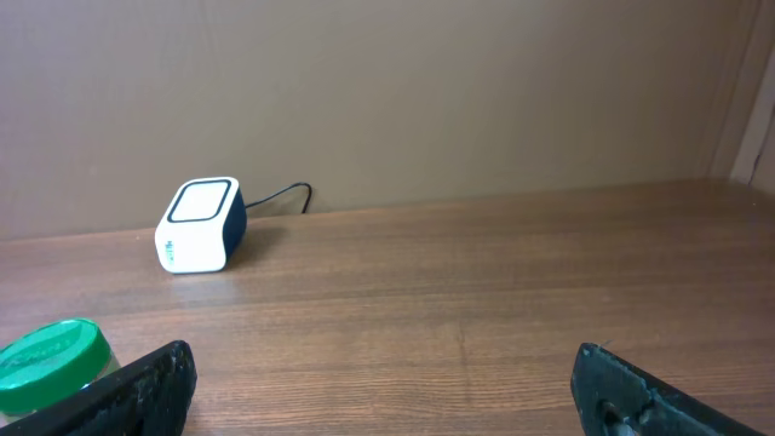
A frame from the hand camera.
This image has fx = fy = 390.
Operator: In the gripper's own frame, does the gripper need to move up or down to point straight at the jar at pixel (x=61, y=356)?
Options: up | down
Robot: down
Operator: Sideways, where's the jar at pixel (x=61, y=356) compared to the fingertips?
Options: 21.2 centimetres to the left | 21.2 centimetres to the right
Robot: 21.2 centimetres to the left
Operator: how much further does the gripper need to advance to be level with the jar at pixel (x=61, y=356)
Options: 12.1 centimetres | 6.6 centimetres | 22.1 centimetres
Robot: 12.1 centimetres
